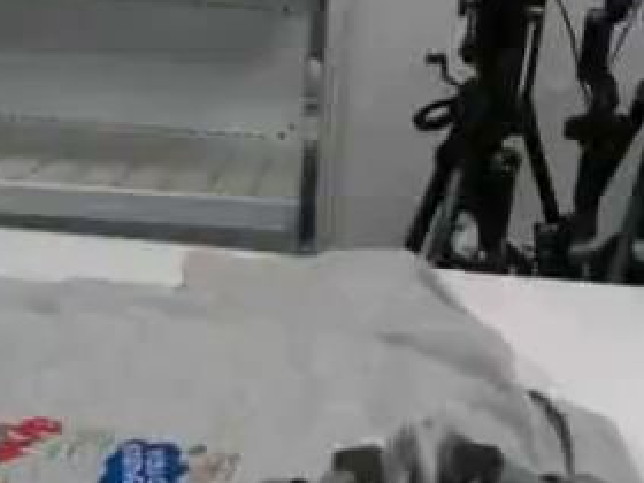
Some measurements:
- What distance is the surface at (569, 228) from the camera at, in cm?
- Around 107.5 centimetres.
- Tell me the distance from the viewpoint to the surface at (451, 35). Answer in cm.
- Around 145.0 centimetres.
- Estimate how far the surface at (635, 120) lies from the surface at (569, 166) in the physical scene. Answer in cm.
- Around 33.4 centimetres.
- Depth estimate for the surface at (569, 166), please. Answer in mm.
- Around 1390 millimetres.
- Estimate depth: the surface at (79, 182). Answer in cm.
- Around 102.1 centimetres.
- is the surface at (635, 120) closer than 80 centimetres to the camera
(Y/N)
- N.
